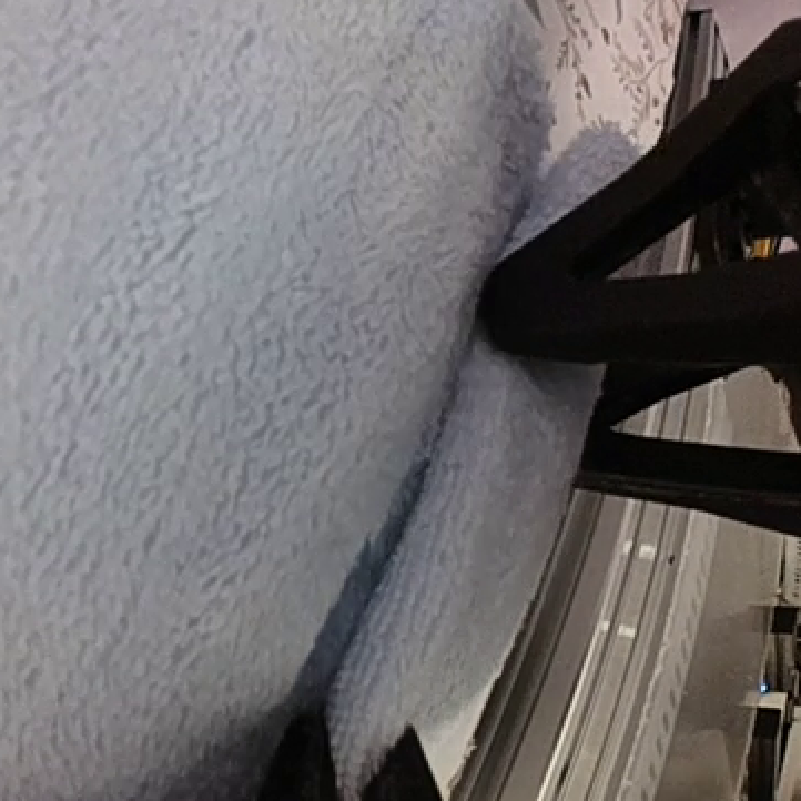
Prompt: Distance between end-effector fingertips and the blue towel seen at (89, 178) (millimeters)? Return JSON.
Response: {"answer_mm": 78}

